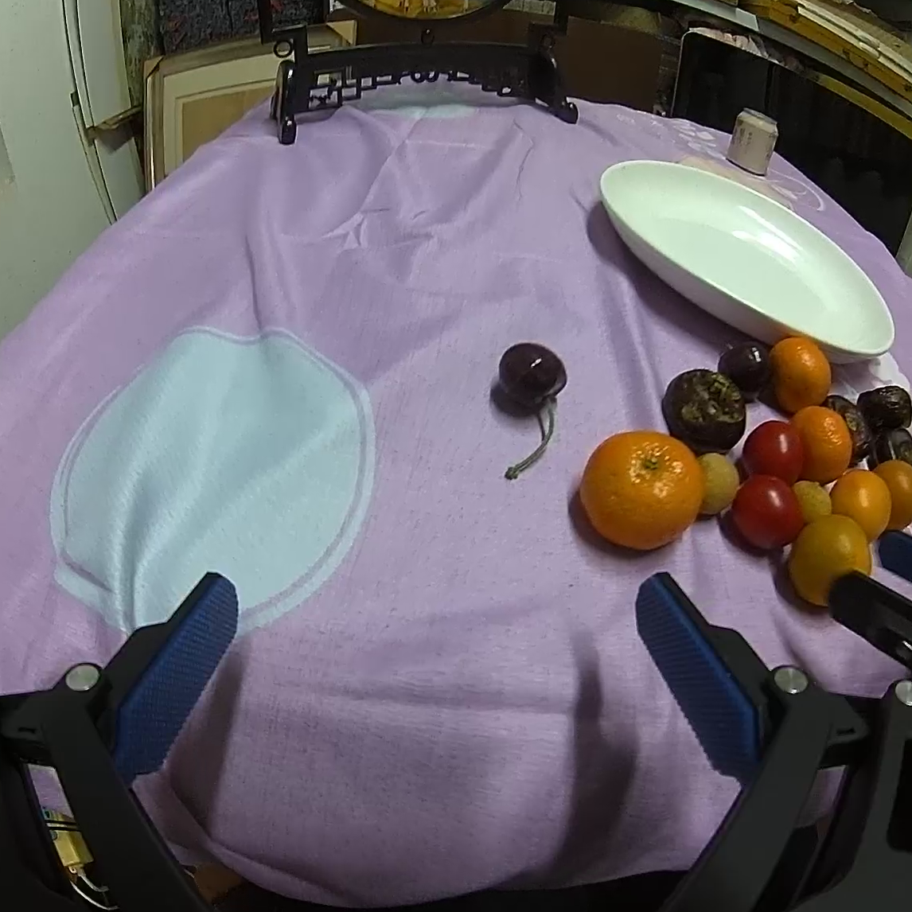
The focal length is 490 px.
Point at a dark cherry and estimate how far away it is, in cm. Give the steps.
Location: (533, 374)
Edge pixels: (506, 350), (554, 397)
Apparent span = √((554 − 506)² + (397 − 350)²) = 67 px
Physical span ≈ 2.7 cm
Distance = focal length × physical span / apparent span = 490 × 2.7 / 67 = 19.7 cm
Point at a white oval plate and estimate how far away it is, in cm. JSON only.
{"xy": [719, 241], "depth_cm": 32.3}
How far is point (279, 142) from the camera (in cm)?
45.7
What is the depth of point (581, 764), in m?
0.11
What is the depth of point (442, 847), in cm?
9.9
